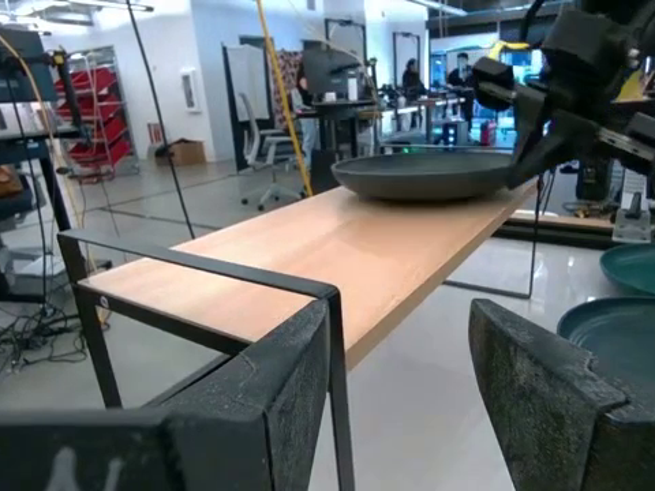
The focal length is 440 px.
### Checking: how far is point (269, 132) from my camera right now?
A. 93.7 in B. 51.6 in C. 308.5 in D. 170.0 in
D

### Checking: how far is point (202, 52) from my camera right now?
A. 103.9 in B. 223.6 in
B

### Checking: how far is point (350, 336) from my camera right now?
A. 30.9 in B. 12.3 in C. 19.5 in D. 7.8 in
D

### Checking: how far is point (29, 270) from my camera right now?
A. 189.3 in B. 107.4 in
B

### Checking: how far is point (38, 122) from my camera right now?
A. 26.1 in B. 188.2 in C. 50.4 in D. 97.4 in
D

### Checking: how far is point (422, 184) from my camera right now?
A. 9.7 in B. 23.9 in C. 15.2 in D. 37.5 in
C

